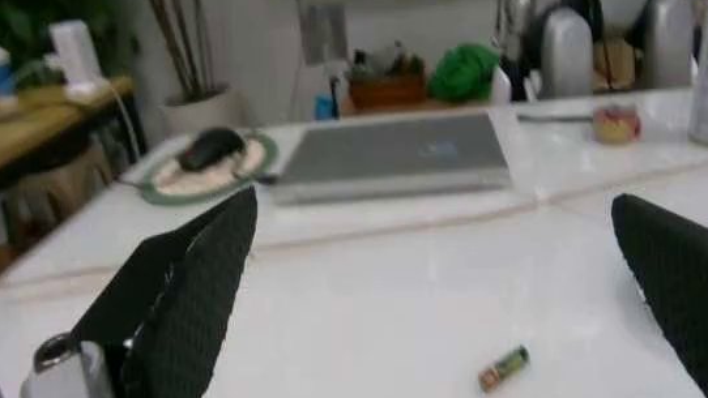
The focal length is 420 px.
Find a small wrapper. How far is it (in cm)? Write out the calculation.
Pixel: (504, 367)
Endpoints: (479, 386), (526, 349)
Size in the image = sqrt((526 - 479)^2 + (386 - 349)^2) = 60 px
Actual size ≈ 4.6 cm
Distance = focal length * actual size / size in the image = 420 * 4.6 / 60 = 32.2 cm
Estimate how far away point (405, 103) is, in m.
2.07
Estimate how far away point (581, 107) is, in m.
0.69
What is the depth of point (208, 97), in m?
2.30
